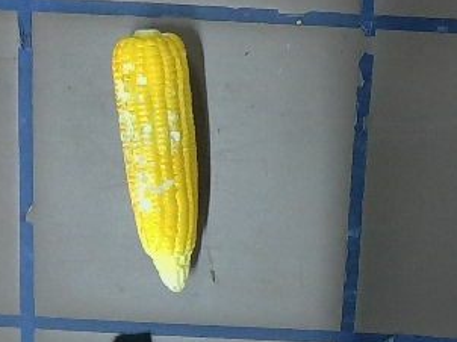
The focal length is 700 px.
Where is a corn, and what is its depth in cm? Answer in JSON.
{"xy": [150, 76], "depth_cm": 44.6}
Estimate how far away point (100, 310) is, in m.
0.53
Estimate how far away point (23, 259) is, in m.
0.52
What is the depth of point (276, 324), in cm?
52.7
